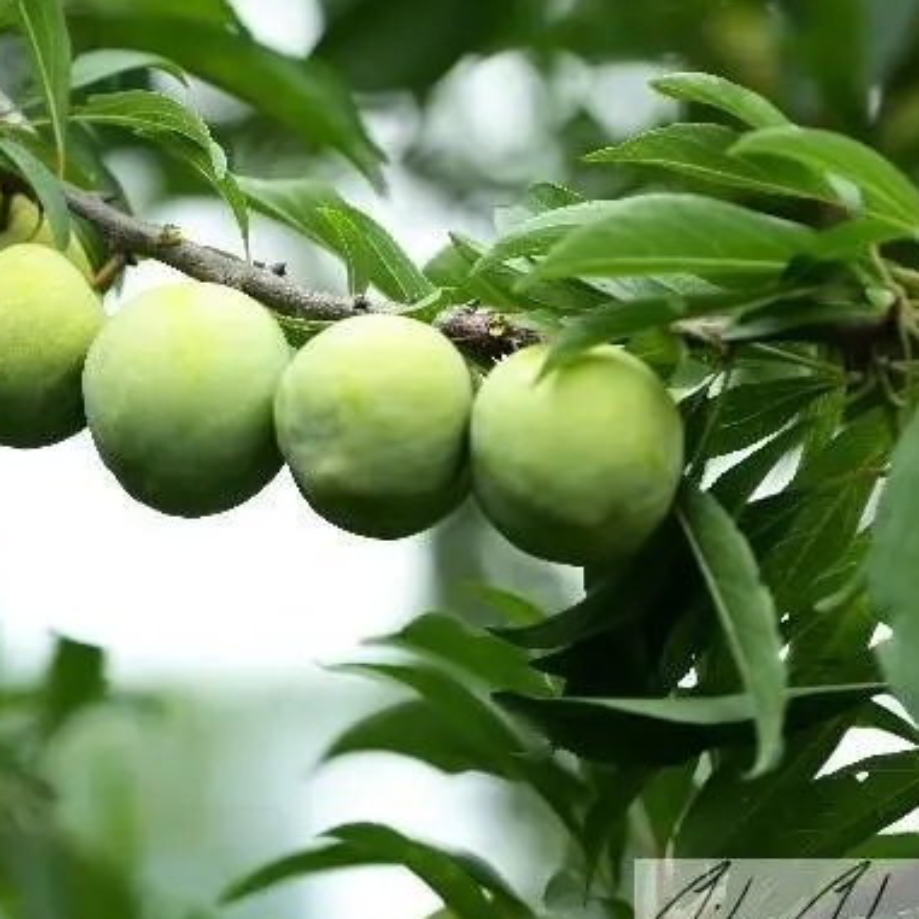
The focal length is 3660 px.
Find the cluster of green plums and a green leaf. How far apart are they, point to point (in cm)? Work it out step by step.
Cluster of green plums: pixel (203, 367), depth ≈ 61.4 cm
Green leaf: pixel (671, 720), depth ≈ 59.9 cm
Difference in the image plane ≈ 9.5 cm
Depth difference = 61.4 − 59.9 = 1.5 cm
Distance = √(difference in the image plane² + depth difference²) = √(9.5² + 1.5²) = 9.6 cm
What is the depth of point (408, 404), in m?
0.60
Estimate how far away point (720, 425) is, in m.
0.63
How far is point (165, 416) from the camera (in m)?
0.61
